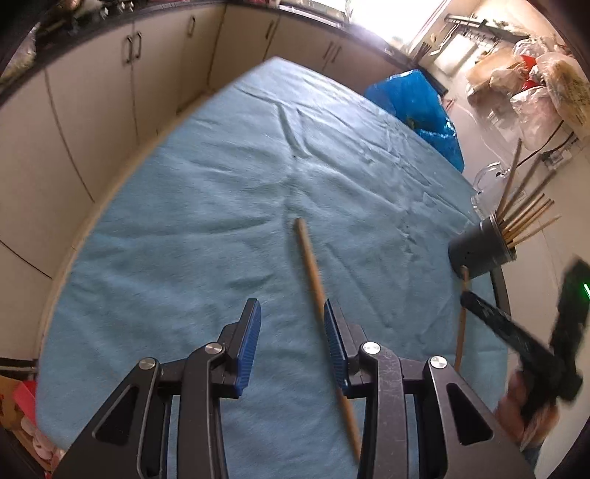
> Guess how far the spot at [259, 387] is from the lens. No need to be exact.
5 in
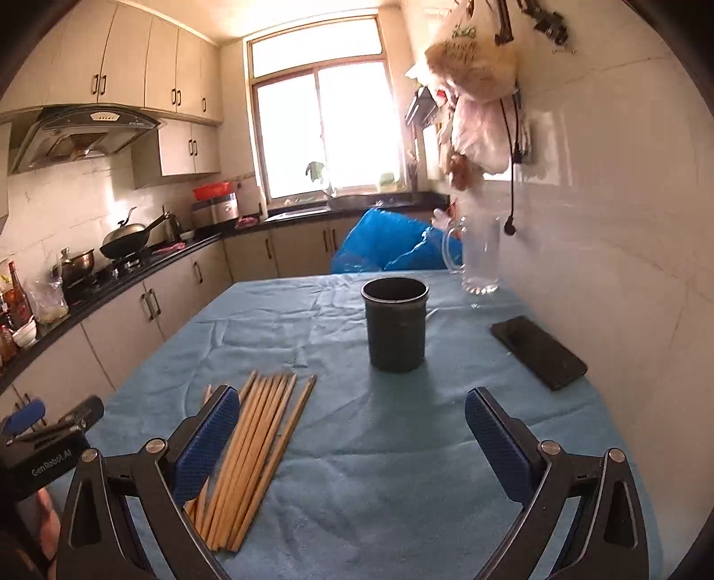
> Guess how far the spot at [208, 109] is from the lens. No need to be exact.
59 in
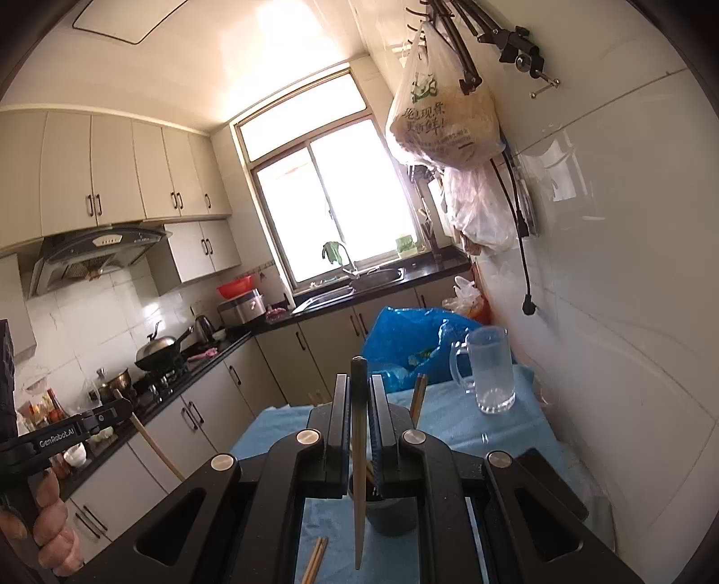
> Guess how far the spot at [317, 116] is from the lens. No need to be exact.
73 in
